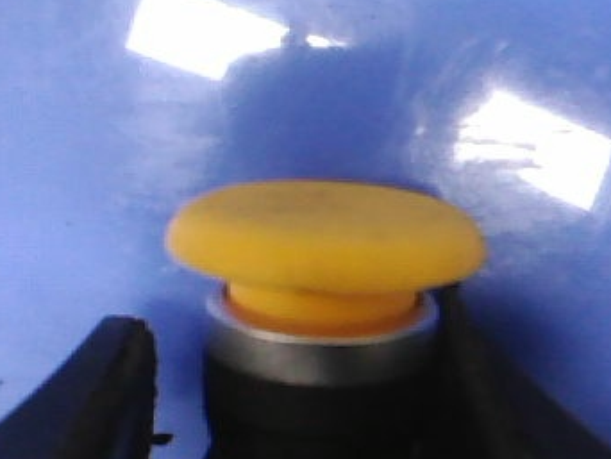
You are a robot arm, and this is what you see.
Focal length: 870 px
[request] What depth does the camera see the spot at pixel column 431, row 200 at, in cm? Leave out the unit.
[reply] 12.1
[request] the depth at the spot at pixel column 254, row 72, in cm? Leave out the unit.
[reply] 12.2
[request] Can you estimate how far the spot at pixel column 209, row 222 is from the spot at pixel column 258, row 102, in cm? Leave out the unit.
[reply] 2.0
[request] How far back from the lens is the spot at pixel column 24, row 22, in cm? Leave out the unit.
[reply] 12.5
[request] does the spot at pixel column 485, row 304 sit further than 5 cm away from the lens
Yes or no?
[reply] Yes.
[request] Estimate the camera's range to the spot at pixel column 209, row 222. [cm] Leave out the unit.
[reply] 11.5
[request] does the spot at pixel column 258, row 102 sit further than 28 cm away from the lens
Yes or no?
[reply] No.
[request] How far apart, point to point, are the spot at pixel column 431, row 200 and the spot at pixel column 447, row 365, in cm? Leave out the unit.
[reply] 2.3
